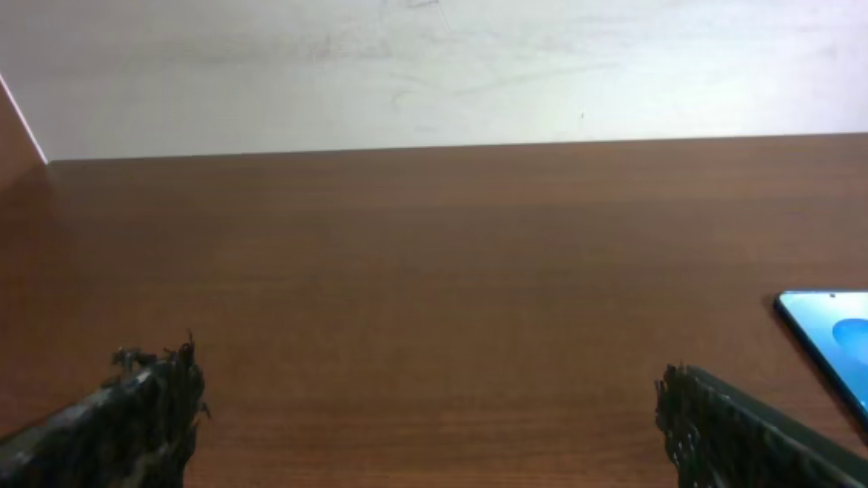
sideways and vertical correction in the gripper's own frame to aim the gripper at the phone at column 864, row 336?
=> right by 27.0 centimeters; down by 13.7 centimeters
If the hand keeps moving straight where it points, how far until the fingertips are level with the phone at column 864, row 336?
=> ~17.8 centimeters
